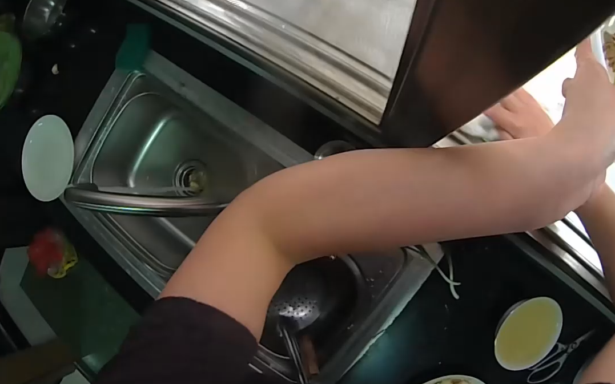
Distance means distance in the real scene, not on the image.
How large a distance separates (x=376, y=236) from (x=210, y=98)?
22.62 inches

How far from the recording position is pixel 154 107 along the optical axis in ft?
2.680

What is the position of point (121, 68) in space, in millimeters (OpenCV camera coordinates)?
(-438, -284, 710)

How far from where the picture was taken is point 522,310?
20.88 inches

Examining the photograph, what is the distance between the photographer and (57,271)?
4.342 ft

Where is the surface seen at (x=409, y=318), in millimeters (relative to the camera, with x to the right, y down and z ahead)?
(195, 244, 621)

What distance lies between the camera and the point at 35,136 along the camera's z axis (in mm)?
716

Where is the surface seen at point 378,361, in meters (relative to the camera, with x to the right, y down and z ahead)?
(0.144, 0.334, 0.622)

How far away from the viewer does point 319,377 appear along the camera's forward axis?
2.061 ft

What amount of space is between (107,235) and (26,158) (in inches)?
13.53

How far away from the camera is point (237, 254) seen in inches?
9.03

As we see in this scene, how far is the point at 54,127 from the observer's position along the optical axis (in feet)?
2.321

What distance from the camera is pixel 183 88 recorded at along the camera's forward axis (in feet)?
2.266

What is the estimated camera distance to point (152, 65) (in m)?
0.707

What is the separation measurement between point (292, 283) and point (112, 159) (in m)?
0.538
